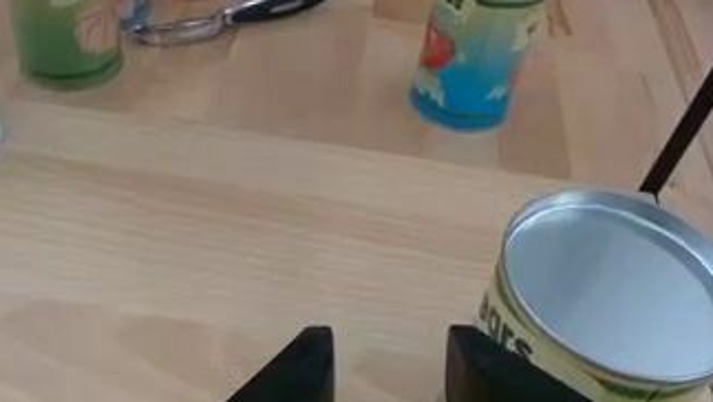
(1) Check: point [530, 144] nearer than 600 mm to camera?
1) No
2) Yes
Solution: 2
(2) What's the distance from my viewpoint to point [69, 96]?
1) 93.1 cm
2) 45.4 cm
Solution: 2
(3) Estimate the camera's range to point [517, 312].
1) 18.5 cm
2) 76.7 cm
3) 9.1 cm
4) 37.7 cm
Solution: 1
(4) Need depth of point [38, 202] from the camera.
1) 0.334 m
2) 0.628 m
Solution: 1
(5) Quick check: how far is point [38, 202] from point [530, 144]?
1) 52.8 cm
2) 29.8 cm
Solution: 2
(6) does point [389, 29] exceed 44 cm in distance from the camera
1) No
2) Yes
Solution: 2
